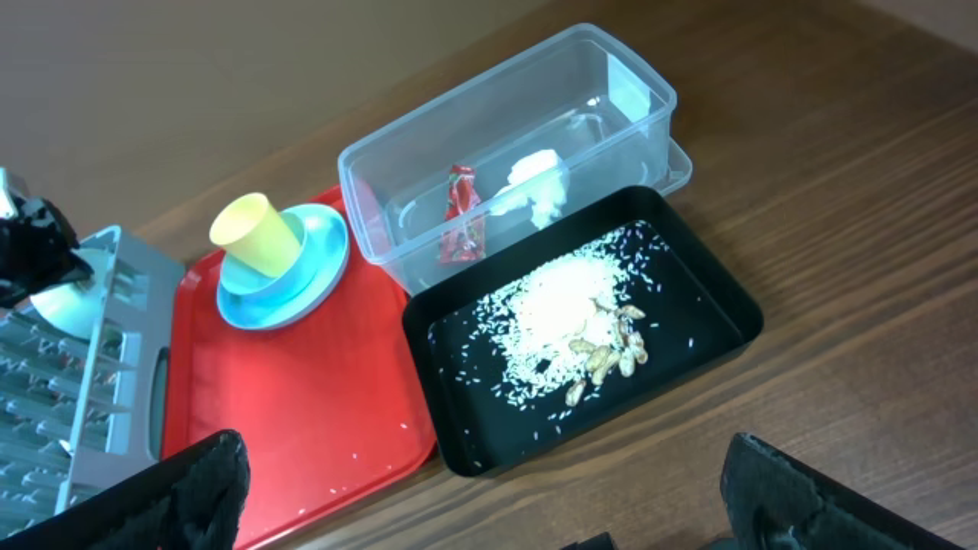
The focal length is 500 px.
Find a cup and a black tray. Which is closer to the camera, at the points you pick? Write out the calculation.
Cup: at (252, 234), depth ≈ 53.9 cm
Black tray: at (705, 312), depth ≈ 41.7 cm
Comparison: 41.7 < 53.9
Closer to the camera: black tray
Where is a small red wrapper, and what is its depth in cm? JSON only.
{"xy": [463, 242], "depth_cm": 45.9}
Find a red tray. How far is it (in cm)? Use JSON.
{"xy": [307, 384], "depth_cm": 51.1}
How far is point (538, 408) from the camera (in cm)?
41.8
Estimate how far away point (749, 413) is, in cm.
36.5
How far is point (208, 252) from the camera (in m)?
0.699
